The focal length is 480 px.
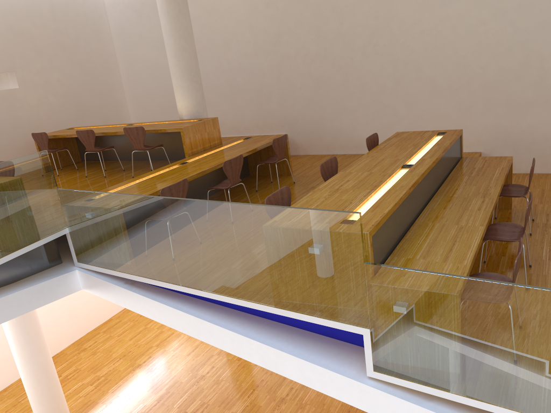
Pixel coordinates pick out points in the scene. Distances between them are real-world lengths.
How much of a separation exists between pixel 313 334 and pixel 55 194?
9.15 feet

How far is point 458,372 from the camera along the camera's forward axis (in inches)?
107

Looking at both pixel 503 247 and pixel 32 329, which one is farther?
pixel 32 329

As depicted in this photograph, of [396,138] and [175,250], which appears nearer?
[175,250]

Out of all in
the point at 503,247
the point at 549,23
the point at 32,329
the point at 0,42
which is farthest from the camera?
the point at 0,42

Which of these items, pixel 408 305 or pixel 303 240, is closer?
pixel 408 305

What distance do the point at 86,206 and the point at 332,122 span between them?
4.53m

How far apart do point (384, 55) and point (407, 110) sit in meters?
0.88

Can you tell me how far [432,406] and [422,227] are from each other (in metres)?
1.33

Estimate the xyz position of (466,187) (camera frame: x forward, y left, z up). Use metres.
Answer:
(4.43, -1.77, 0.17)

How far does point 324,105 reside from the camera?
7739 mm

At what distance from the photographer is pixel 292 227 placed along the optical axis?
307 centimetres

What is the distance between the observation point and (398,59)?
6.92 m

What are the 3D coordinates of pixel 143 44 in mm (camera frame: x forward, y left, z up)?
(9187, 2543, 3123)

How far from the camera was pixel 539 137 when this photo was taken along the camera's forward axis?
6348 millimetres

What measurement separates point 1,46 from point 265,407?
691 cm

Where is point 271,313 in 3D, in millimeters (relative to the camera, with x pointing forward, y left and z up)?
(3769, 32, -848)

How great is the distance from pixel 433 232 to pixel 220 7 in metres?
6.15

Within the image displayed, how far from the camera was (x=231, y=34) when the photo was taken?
8.16 meters

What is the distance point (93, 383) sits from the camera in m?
7.75

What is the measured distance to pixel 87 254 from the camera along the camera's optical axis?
4.63m

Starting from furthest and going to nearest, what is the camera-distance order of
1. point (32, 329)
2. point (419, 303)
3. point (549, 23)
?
point (32, 329) → point (549, 23) → point (419, 303)

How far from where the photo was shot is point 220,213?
3.40 meters
